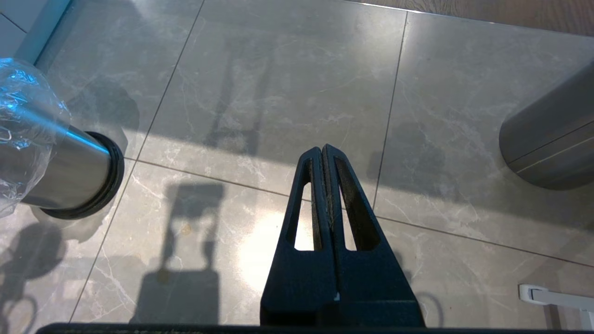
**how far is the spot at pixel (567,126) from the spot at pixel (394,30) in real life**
About 467 millimeters, straight-line.

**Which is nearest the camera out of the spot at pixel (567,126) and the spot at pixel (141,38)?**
The spot at pixel (567,126) is closer.

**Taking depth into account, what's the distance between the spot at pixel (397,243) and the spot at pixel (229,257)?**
Close to 371 millimeters.

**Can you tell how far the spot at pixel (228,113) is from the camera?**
It's roughly 760 millimeters from the lens.

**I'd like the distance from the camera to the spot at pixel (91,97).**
About 793 millimeters from the camera.

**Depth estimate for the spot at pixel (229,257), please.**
The camera is 659 millimeters from the spot at pixel (229,257).

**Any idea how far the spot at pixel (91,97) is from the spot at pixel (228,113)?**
Estimated: 384 millimeters.

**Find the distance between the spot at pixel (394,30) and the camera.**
Around 805 millimeters.

